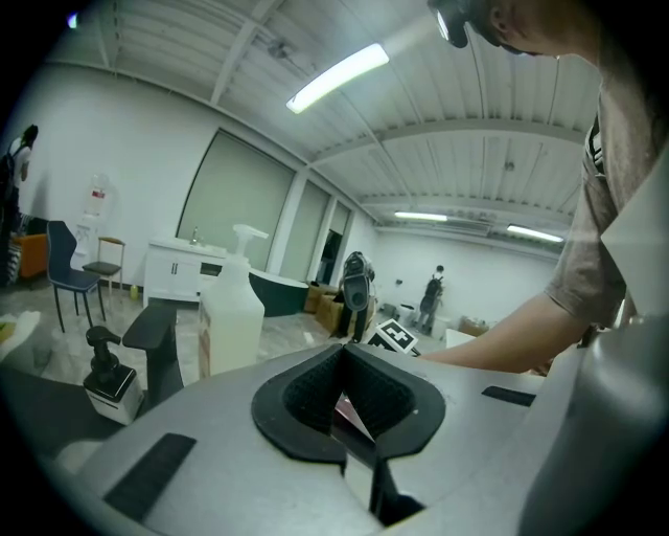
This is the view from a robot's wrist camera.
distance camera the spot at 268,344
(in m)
1.55 metres
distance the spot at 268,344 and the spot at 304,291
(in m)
1.19 metres
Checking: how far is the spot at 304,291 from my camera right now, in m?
2.64 metres
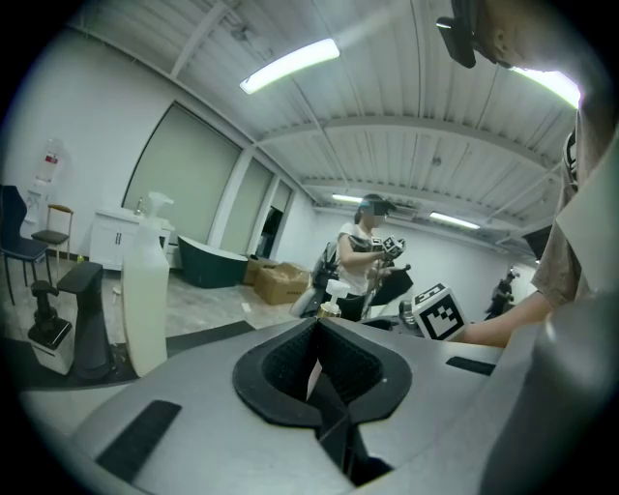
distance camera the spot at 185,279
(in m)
1.85 metres
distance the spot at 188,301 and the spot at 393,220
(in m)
4.75 metres
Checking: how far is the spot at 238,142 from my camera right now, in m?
2.30 metres
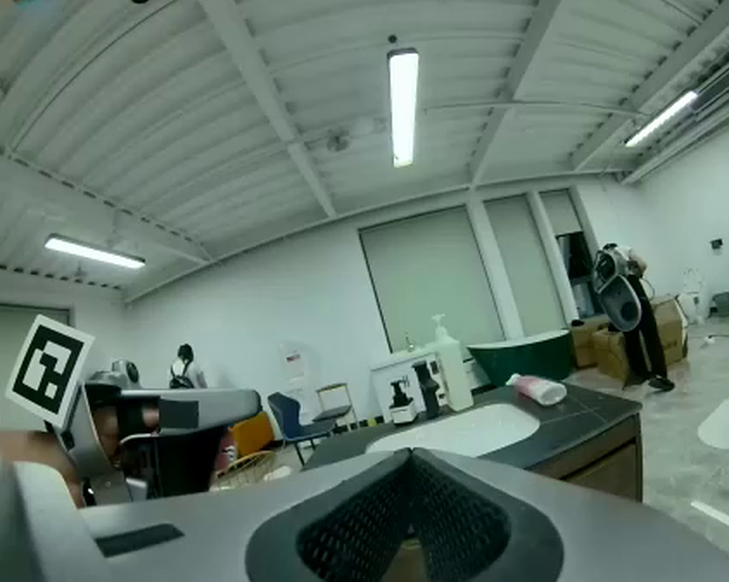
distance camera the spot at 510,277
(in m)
3.29 metres
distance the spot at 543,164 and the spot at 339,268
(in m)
3.34 metres
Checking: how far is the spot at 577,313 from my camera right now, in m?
2.94 metres
